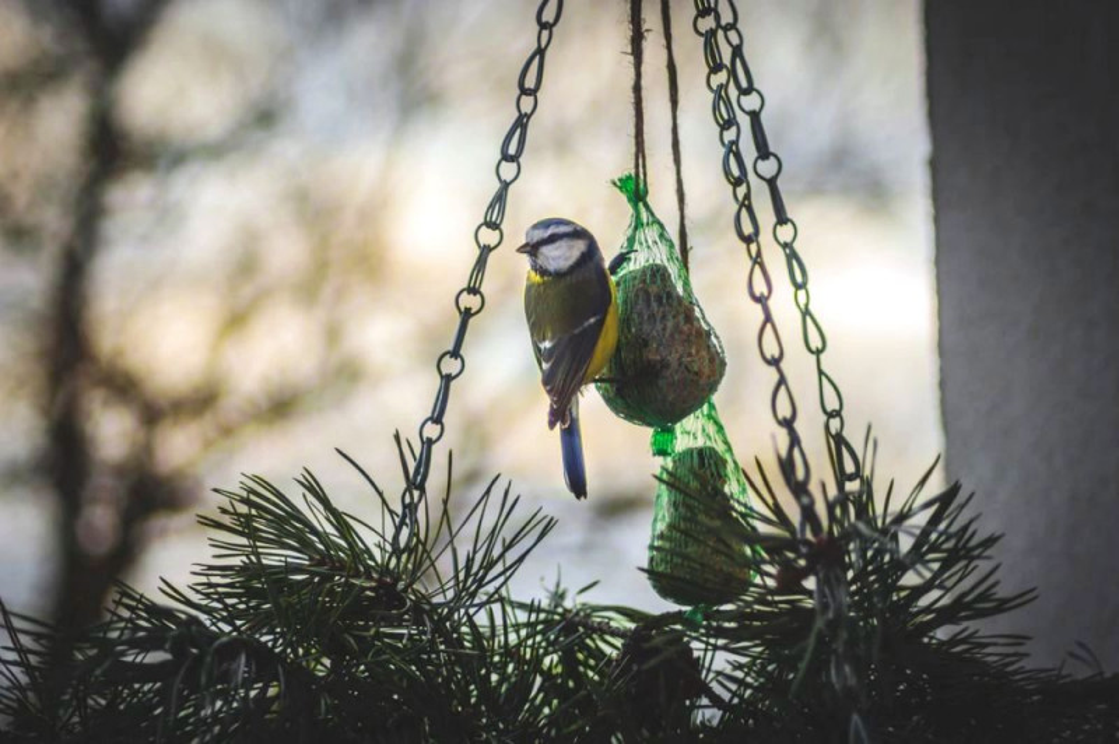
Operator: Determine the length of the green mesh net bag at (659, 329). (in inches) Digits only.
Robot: 4.0
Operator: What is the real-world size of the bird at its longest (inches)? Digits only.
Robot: 4.3
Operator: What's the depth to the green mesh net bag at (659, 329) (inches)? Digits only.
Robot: 20.6
